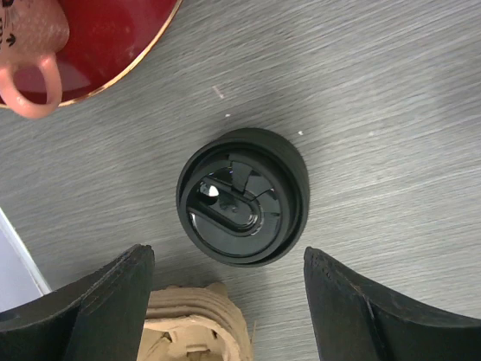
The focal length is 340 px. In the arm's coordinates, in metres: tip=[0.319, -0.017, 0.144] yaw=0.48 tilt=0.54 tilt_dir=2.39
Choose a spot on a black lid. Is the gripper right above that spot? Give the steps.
Black lid: pixel (243, 203)
Going straight down, the gripper lands at: (248, 202)
Gap right in the image ≈ -0.003 m
Gap up in the image ≈ -0.002 m
Image right, in the arm's axes = (cos(yaw), sin(yaw)) = (cos(0.48), sin(0.48)) = (0.887, 0.462)
Image up, in the arm's axes = (-sin(yaw), cos(yaw)) = (-0.462, 0.887)
Move = gap right × image right + gap up × image up = -0.003 × (0.887, 0.462) + (-0.002) × (-0.462, 0.887) = (-0.002, -0.003) m
Target = tip + move = (0.319, -0.017) + (-0.002, -0.003) = (0.317, -0.020) m
Distance to move = √((-0.002)² + (-0.003)²) = 0.004 m
Lined up (within 0.02 m)? 0.004 < 0.02, so yes
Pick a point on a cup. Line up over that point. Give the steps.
Cup: pixel (6, 36)
Going straight down, the gripper lands at: (248, 202)
Gap right in the image ≈ -0.131 m
Gap up in the image ≈ 0.092 m
Image right, in the arm's axes = (cos(yaw), sin(yaw)) = (cos(0.48), sin(0.48)) = (0.887, 0.462)
Image up, in the arm's axes = (-sin(yaw), cos(yaw)) = (-0.462, 0.887)
Move = gap right × image right + gap up × image up = -0.131 × (0.887, 0.462) + 0.092 × (-0.462, 0.887) = (-0.159, 0.021) m
Target = tip + move = (0.319, -0.017) + (-0.159, 0.021) = (0.160, 0.004) m
Distance to move = √((-0.159)² + 0.021²) = 0.160 m
Already lined up (within 0.02 m)? 0.160 ≥ 0.02, so no
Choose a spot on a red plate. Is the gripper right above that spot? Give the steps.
Red plate: pixel (114, 32)
Going straight down, the gripper lands at: (248, 202)
Gap right in the image ≈ -0.107 m
Gap up in the image ≈ 0.101 m
Image right, in the arm's axes = (cos(yaw), sin(yaw)) = (cos(0.48), sin(0.48)) = (0.887, 0.462)
Image up, in the arm's axes = (-sin(yaw), cos(yaw)) = (-0.462, 0.887)
Move = gap right × image right + gap up × image up = -0.107 × (0.887, 0.462) + 0.101 × (-0.462, 0.887) = (-0.142, 0.040) m
Target = tip + move = (0.319, -0.017) + (-0.142, 0.040) = (0.177, 0.023) m
Distance to move = √((-0.142)² + 0.040²) = 0.148 m
Lined up (within 0.02 m)? 0.148 ≥ 0.02, so no
